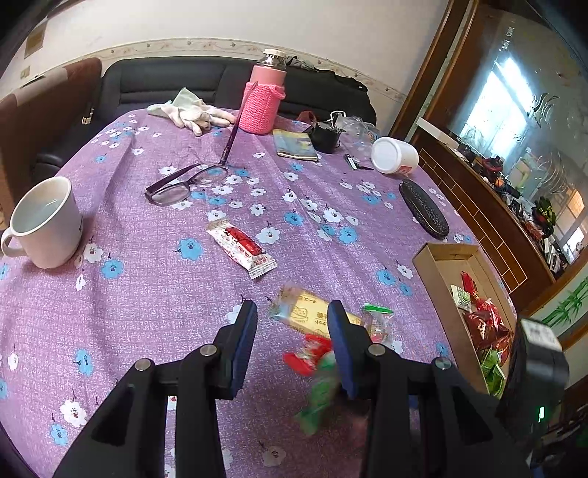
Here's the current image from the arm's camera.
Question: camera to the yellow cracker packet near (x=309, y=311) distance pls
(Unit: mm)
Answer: 195 mm

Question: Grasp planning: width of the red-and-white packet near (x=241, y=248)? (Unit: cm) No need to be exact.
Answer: 3 cm

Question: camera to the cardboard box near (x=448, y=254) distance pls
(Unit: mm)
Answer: 319 mm

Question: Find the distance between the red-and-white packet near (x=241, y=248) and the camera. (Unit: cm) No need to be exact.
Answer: 21 cm

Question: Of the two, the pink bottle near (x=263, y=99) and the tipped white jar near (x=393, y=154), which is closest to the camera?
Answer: The pink bottle

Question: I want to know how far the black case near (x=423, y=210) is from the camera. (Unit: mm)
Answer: 370 mm

